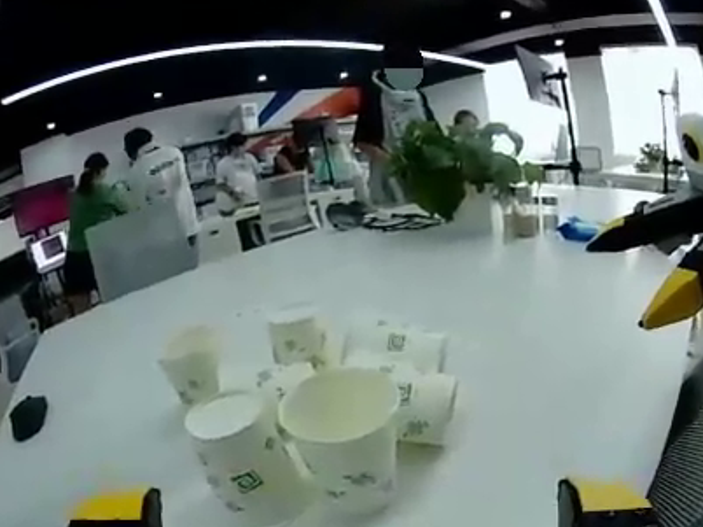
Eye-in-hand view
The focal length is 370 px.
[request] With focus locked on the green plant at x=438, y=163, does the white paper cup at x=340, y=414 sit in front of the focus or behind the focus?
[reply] in front of the focus
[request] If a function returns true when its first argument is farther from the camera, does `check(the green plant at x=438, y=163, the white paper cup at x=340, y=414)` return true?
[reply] yes
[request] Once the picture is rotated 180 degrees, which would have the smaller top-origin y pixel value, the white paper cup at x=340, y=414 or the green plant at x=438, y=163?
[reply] the white paper cup
